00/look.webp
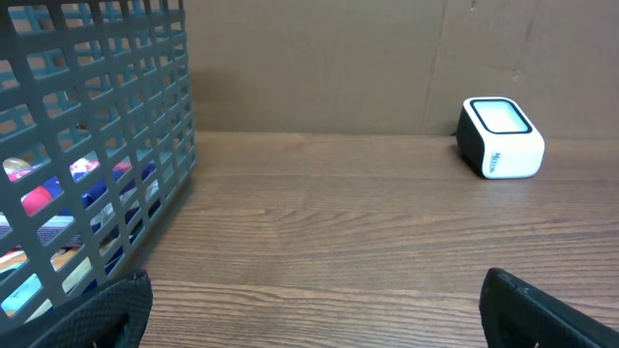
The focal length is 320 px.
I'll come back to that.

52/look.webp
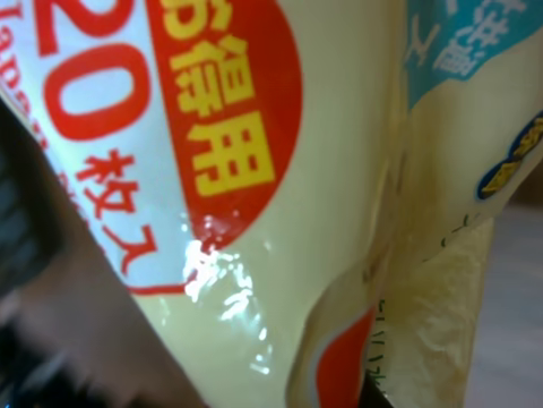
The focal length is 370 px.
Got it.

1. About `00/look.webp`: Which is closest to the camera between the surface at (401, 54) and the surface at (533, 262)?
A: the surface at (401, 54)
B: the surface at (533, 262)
B: the surface at (533, 262)
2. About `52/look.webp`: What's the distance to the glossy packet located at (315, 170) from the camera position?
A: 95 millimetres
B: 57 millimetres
B: 57 millimetres
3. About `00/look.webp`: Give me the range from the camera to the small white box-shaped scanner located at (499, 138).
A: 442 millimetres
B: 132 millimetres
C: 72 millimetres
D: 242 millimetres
A: 442 millimetres
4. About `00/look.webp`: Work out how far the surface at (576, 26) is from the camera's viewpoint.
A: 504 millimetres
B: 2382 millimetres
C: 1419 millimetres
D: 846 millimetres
A: 504 millimetres
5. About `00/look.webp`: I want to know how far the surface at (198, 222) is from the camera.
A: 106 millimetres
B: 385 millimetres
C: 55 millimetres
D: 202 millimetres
B: 385 millimetres
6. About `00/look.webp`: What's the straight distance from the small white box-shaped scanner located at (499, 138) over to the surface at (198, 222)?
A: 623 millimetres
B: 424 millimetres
B: 424 millimetres
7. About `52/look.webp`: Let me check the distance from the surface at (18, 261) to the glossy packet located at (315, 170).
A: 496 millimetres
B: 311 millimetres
A: 496 millimetres
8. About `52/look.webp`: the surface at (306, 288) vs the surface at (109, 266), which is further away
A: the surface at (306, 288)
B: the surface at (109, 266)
B: the surface at (109, 266)
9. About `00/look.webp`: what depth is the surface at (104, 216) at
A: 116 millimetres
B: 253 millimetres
B: 253 millimetres
